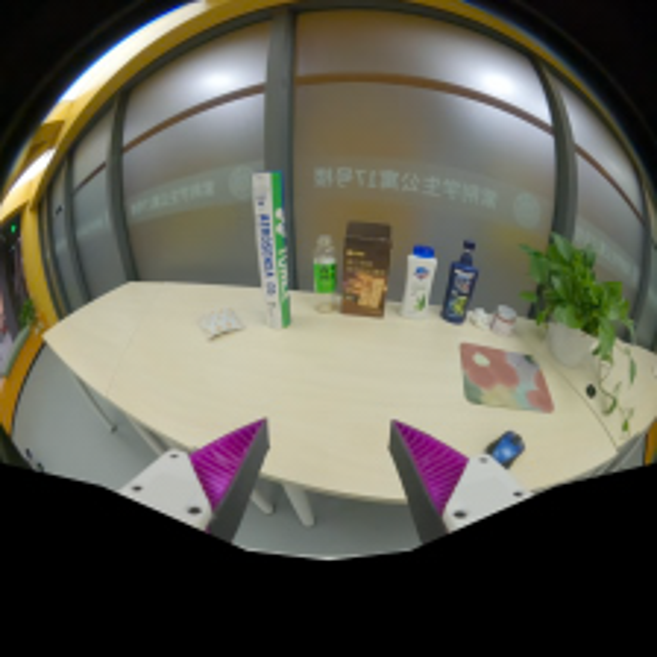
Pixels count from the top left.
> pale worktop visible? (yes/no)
yes
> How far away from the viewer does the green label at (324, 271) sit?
Along the camera's viewing axis, the green label at (324, 271) is 0.661 m out.
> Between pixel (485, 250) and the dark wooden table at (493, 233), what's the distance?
I'd need a view that shows the dark wooden table, and this one doesn't.
